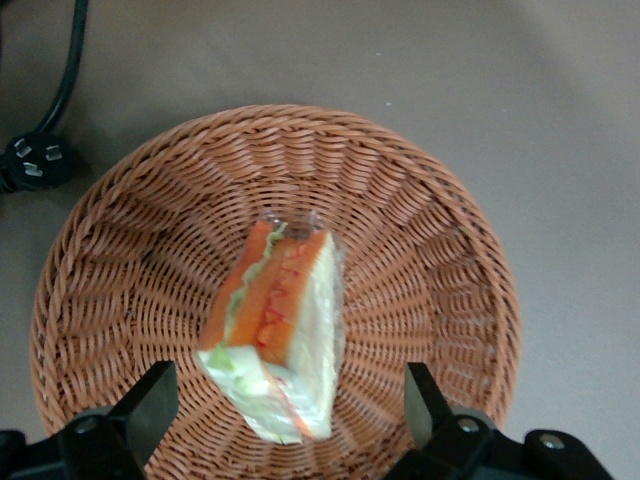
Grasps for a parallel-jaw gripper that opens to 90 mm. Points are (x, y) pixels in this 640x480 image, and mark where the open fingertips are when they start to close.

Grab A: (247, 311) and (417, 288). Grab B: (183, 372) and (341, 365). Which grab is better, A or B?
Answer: B

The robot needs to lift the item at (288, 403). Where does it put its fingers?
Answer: [[176, 374], [351, 352]]

